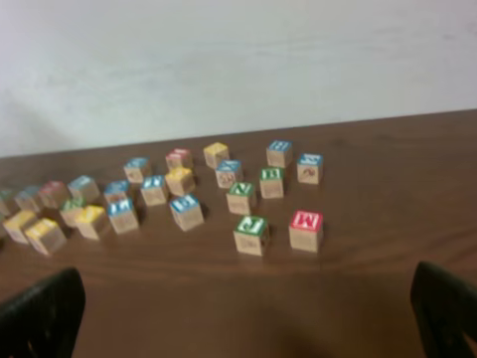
Numbering the items starting from the image's left edge, which gets number 1, the tan cube located at (45, 235) or the blue-faced cube located at (184, 205)?
the tan cube
Which edge of the image, left or right, is the blue-faced cube located at (184, 205) closer to than the gripper is?
left
If you had to nudge the tan cube located at (45, 235) out of the gripper's reach, which direction, left or right, in the camera frame would you nudge it?
left
